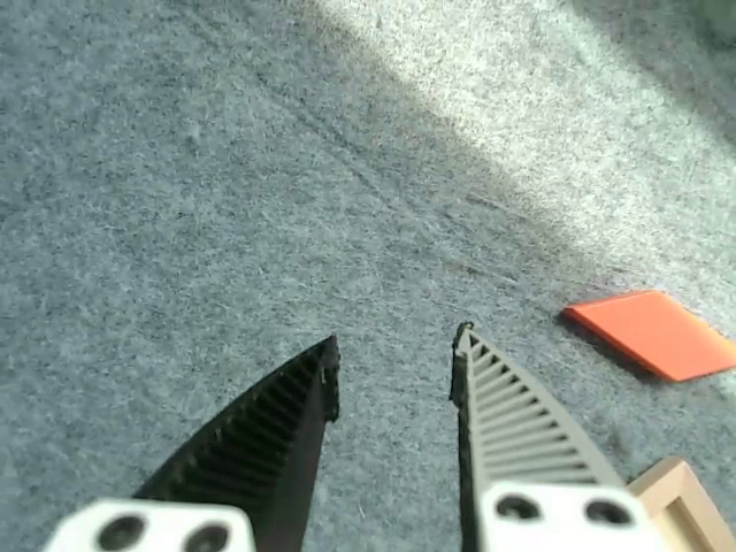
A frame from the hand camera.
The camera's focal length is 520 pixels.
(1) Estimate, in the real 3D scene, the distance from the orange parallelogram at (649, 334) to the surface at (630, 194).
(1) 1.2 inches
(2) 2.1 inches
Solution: 2
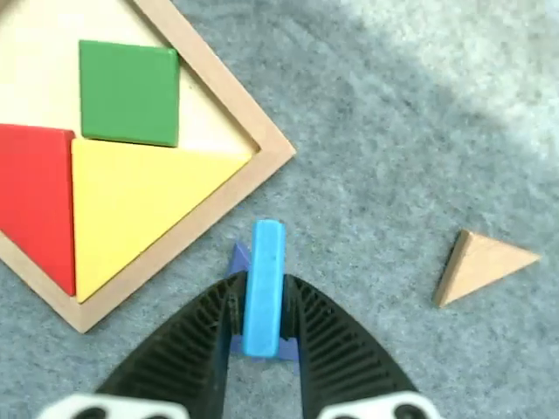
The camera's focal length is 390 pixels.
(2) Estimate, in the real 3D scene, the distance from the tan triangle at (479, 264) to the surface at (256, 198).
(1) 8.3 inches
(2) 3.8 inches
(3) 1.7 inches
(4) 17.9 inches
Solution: 2
